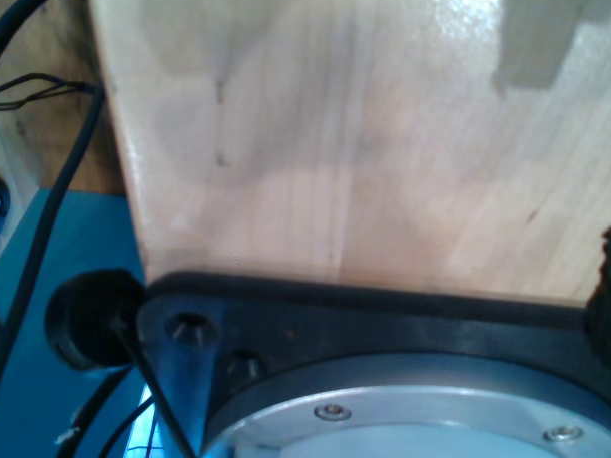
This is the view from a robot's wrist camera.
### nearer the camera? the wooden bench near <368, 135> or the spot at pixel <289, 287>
The wooden bench near <368, 135>.

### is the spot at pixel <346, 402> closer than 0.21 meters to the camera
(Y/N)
Y.

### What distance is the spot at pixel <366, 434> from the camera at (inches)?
5.5 inches.

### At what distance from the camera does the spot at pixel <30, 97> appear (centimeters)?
104.1 centimeters.

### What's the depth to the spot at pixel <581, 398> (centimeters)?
13.8 centimeters.

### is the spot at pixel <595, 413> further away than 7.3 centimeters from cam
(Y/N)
Y.

